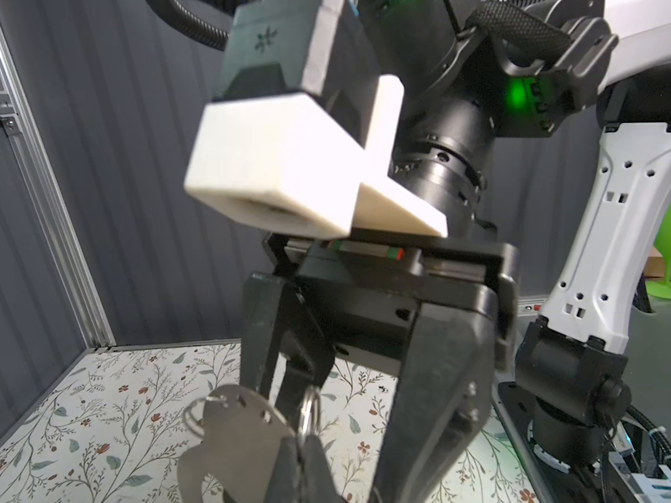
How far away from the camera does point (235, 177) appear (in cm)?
7.5

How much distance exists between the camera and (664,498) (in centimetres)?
40.0

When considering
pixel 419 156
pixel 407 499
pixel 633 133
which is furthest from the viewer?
pixel 633 133

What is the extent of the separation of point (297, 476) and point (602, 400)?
38.4 centimetres

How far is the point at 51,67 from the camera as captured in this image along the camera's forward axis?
0.580 metres

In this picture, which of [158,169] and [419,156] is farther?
[158,169]

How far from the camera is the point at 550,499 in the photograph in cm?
40.2

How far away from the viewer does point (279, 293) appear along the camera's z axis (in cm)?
14.5

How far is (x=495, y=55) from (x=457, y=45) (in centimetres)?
2.7

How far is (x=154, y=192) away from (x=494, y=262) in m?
0.668

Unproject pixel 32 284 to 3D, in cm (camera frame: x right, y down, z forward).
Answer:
(-55.3, 5.7, 62.6)

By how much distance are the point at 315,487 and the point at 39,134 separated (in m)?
0.800

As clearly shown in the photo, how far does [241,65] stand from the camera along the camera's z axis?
0.259 ft

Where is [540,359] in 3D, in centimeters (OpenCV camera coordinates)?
(19.4, 9.7, 38.4)

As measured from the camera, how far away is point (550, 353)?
1.245 ft

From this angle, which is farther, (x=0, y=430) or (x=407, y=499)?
(x=0, y=430)

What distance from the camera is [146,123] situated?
2.013 ft
